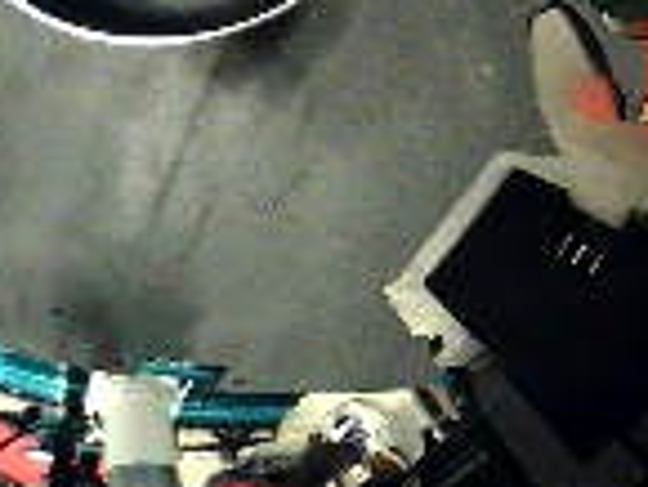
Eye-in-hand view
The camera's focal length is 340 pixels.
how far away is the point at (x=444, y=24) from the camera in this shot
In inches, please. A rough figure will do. Approximately 9 inches.
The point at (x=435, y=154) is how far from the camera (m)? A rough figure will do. Around 0.30 metres.
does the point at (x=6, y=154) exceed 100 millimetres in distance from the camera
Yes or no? Yes
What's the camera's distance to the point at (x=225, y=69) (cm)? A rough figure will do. It's 20 centimetres away.
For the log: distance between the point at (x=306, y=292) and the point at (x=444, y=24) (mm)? The distance is about 268 millimetres.
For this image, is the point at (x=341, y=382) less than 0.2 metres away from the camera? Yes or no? No
